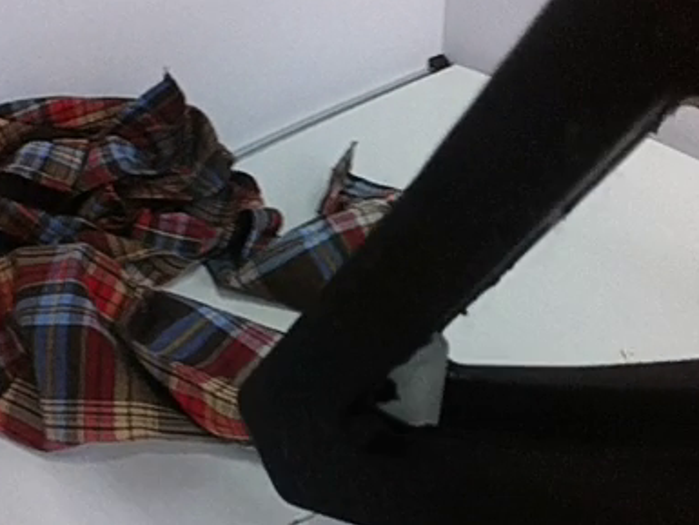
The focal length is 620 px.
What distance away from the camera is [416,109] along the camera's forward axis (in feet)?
2.226

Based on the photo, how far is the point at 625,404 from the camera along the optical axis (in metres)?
0.066

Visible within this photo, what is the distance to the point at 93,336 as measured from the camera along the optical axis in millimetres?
328

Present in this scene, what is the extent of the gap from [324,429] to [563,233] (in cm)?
47.1

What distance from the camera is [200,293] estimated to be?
447mm

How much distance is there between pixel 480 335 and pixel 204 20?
385mm

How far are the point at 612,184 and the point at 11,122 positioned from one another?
526 millimetres

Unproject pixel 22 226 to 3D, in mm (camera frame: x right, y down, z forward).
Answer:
(-238, -27, 409)

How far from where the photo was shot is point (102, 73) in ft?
1.628

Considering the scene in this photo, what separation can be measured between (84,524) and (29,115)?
1.002 feet

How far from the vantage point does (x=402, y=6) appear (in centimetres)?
73.2

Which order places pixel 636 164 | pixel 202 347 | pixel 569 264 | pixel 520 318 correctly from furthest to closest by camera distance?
pixel 636 164
pixel 569 264
pixel 520 318
pixel 202 347

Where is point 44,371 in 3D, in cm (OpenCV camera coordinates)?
(-17.3, 6.1, 31.7)

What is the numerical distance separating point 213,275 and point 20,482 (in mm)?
207

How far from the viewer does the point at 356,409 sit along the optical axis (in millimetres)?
60

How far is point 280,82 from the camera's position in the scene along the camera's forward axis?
25.62 inches

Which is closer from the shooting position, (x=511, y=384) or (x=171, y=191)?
(x=511, y=384)

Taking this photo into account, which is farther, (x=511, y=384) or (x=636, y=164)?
(x=636, y=164)

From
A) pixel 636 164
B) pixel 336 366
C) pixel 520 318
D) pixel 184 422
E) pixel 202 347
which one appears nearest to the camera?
pixel 336 366

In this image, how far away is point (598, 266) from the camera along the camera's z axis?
46.0 cm

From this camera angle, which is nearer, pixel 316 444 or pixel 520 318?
pixel 316 444

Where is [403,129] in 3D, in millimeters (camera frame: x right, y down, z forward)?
(57, -140, 641)

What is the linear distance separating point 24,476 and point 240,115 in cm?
42.5
